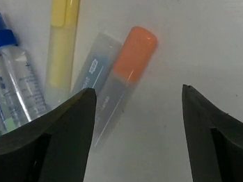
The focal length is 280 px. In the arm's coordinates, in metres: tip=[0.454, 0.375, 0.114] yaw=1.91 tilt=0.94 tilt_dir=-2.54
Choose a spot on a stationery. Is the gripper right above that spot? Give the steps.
Stationery: at (62, 37)
Where the gripper would land: (176, 81)
Gap right in the image ≈ -0.100 m
Gap up in the image ≈ 0.039 m
Image right, in the arm's axes = (cos(yaw), sin(yaw)) = (cos(1.91), sin(1.91)) = (-0.333, 0.943)
Image up, in the arm's axes = (-sin(yaw), cos(yaw)) = (-0.943, -0.333)
Move = gap right · image right + gap up · image up = -0.100 · (-0.333, 0.943) + 0.039 · (-0.943, -0.333) = (-0.003, -0.107) m
Target = tip + move = (0.454, 0.375) + (-0.003, -0.107) = (0.451, 0.268) m
Length of the move = √((-0.003)² + (-0.107)²) = 0.107 m
Lined up (within 0.02 m)? 0.107 ≥ 0.02, so no
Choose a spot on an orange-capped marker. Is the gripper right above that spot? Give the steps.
Orange-capped marker: at (133, 53)
Where the gripper would land: (176, 81)
Gap right in the image ≈ -0.029 m
Gap up in the image ≈ 0.024 m
Image right, in the arm's axes = (cos(yaw), sin(yaw)) = (cos(1.91), sin(1.91)) = (-0.333, 0.943)
Image up, in the arm's axes = (-sin(yaw), cos(yaw)) = (-0.943, -0.333)
Move = gap right · image right + gap up · image up = -0.029 · (-0.333, 0.943) + 0.024 · (-0.943, -0.333) = (-0.013, -0.035) m
Target = tip + move = (0.454, 0.375) + (-0.013, -0.035) = (0.441, 0.340) m
Length of the move = √((-0.013)² + (-0.035)²) = 0.037 m
Lined up (within 0.02 m)? 0.037 ≥ 0.02, so no
